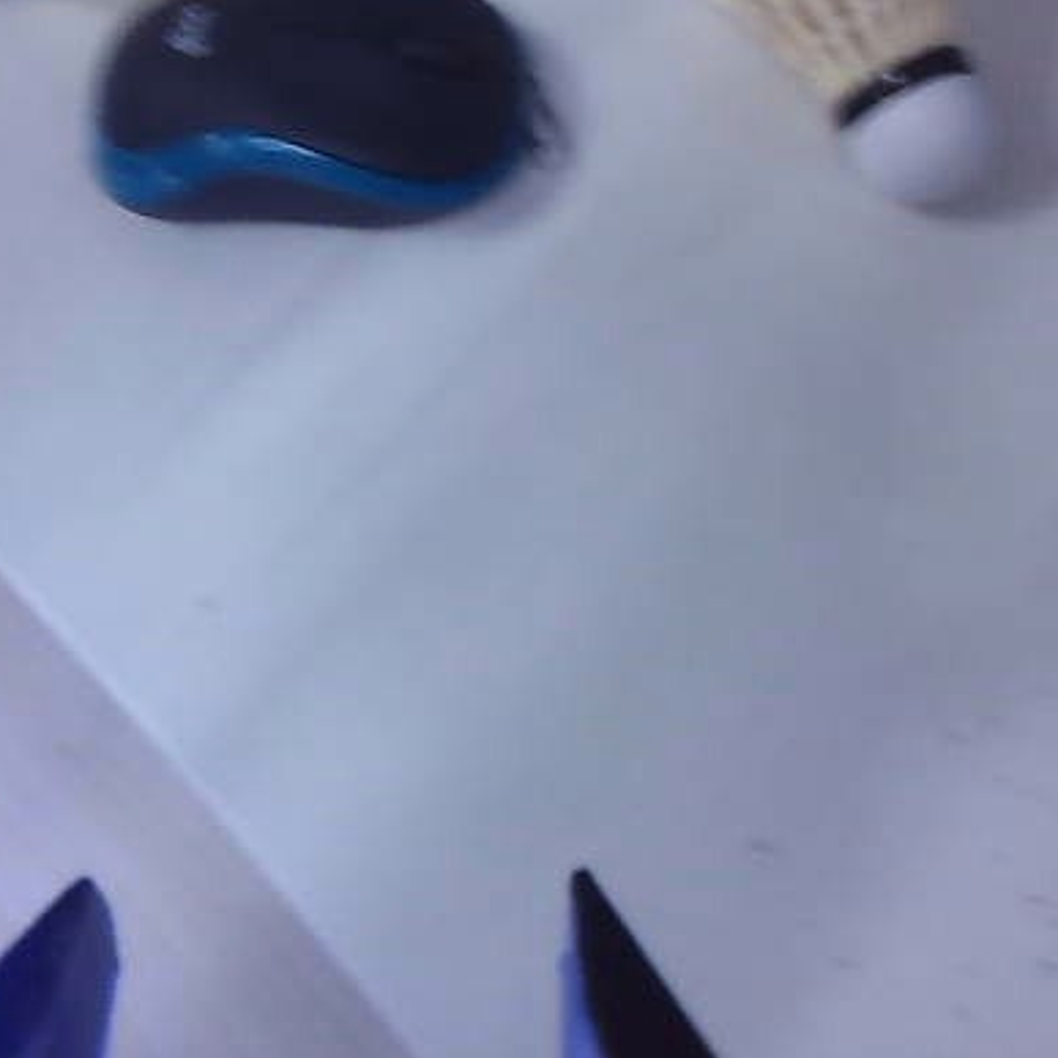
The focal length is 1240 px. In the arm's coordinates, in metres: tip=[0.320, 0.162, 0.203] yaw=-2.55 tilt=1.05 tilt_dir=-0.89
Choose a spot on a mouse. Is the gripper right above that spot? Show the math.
Mouse: at (351, 97)
Going straight down, the gripper lands at: (521, 996)
Offset right in the picture: about -0.030 m
Offset up in the picture: about 0.161 m
Picture right, in the arm's axes = (cos(yaw), sin(yaw)) = (cos(-2.55), sin(-2.55)) = (-0.830, -0.558)
Picture up, in the arm's axes = (-sin(yaw), cos(yaw)) = (0.558, -0.830)
Move = offset right * picture right + offset up * picture up = -0.030 * (-0.830, -0.558) + 0.161 * (0.558, -0.830) = (0.115, -0.117) m
Target = tip + move = (0.320, 0.162) + (0.115, -0.117) = (0.435, 0.045) m
Length of the move = sqrt(0.115^2 + (-0.117)^2) = 0.164 m
Lined up (within 0.02 m)? 0.164 >= 0.02, so no
